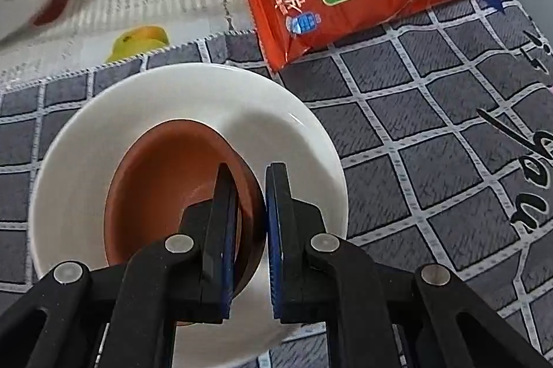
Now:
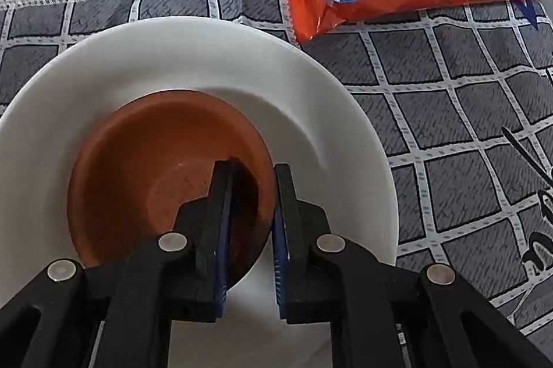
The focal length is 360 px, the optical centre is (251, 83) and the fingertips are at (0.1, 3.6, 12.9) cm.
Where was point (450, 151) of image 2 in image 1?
[423, 137]
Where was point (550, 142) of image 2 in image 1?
[528, 111]
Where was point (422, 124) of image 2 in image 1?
[395, 120]
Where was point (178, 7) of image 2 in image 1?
[178, 62]
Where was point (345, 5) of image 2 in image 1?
[306, 35]
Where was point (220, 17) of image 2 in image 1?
[209, 63]
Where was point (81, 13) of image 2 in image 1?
[101, 79]
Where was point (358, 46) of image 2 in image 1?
[331, 67]
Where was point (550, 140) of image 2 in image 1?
[528, 109]
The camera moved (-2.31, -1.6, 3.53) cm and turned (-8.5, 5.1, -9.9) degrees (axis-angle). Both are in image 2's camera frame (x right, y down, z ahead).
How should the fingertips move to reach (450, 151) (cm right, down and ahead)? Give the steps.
Same point in image 1: (423, 137)
Lens distortion: too large to triangulate
Estimated depth ≈ 15.2 cm
Right of the camera ≈ 9.6 cm
Down from the camera ≈ 3.3 cm
From the fingertips = (right, down, depth) - fingertips = (9.6, 3.3, 15.2) - (0.1, 3.6, 12.9) = (9.5, -0.3, 2.3) cm
Between the fingers? no
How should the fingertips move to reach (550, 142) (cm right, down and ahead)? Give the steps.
Same point in image 1: (528, 111)
Lens distortion: too large to triangulate
Estimated depth ≈ 15.1 cm
Right of the camera ≈ 17.2 cm
Down from the camera ≈ 3.4 cm
From the fingertips = (right, down, depth) - fingertips = (17.2, 3.4, 15.1) - (0.1, 3.6, 12.9) = (17.1, -0.2, 2.2) cm
Between the fingers? no
